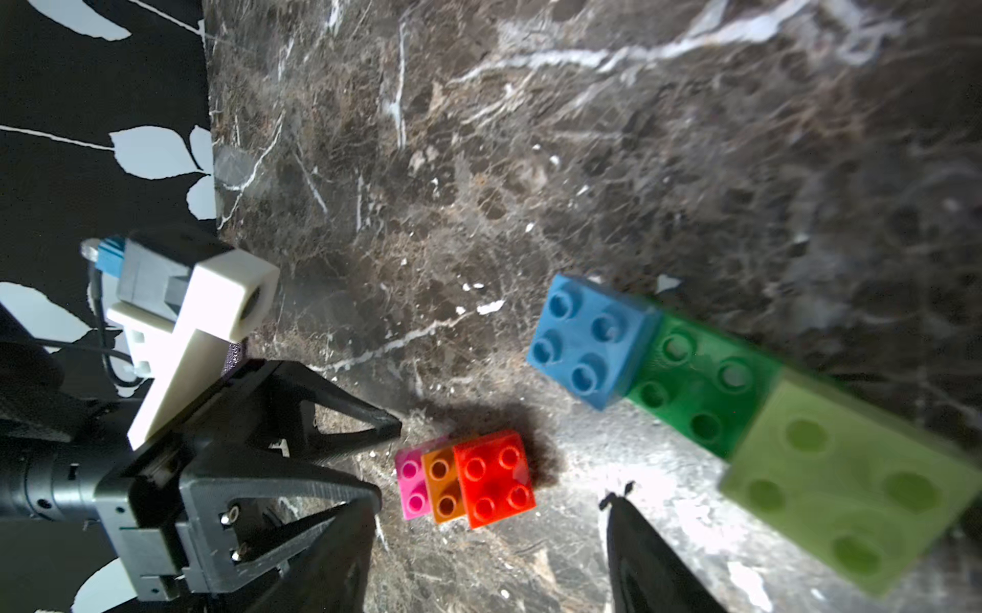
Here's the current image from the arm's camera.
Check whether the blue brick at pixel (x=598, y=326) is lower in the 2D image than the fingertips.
No.
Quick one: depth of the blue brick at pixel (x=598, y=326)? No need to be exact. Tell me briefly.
About 11 centimetres.
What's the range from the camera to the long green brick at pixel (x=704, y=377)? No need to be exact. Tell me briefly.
About 11 centimetres.
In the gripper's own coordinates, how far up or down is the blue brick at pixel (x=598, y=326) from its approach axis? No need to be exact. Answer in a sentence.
The gripper should go 4 centimetres up.
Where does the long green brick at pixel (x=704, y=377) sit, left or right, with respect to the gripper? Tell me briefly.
Right, I think.
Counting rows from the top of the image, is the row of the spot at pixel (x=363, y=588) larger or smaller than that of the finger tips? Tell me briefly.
The row number is larger for the spot at pixel (x=363, y=588).
